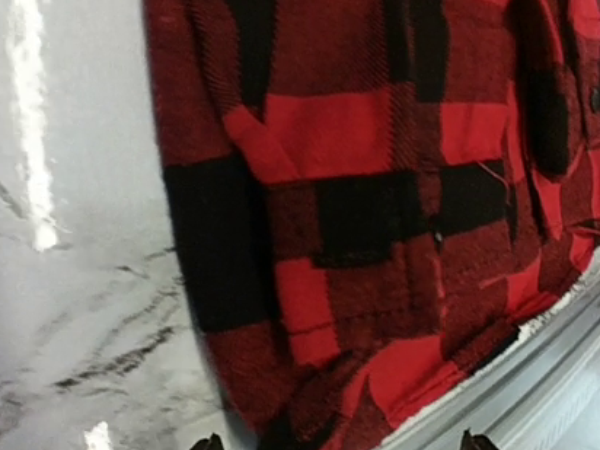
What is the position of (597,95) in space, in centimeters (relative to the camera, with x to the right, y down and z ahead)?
(14.1, -6.1, 19.8)

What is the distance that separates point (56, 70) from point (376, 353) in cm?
11.7

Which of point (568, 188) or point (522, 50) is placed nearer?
point (522, 50)

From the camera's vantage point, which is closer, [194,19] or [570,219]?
[194,19]

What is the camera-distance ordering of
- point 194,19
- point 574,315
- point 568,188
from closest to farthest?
1. point 194,19
2. point 568,188
3. point 574,315

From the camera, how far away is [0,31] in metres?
0.08

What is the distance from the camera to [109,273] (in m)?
0.10

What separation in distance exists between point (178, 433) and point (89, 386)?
28 millimetres

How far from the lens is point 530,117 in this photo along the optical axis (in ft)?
0.57

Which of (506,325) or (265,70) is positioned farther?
(506,325)

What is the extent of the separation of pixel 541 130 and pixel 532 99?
13mm

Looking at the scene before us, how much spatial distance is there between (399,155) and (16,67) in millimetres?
92

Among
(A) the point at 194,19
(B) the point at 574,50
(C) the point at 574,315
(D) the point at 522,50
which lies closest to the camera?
(A) the point at 194,19

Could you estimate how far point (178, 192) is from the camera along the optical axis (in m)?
0.10

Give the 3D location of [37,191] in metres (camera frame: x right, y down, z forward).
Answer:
(-0.052, -0.006, 0.088)

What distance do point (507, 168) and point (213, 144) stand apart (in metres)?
0.12

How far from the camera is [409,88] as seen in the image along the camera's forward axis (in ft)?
0.41

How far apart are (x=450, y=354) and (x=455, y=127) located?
0.281 feet

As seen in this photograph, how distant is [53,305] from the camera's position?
0.09 metres

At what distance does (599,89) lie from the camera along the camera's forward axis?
0.20m

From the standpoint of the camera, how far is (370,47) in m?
0.12

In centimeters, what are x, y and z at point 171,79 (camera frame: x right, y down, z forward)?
(-2.7, -3.0, 9.7)

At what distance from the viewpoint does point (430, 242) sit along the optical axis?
131mm
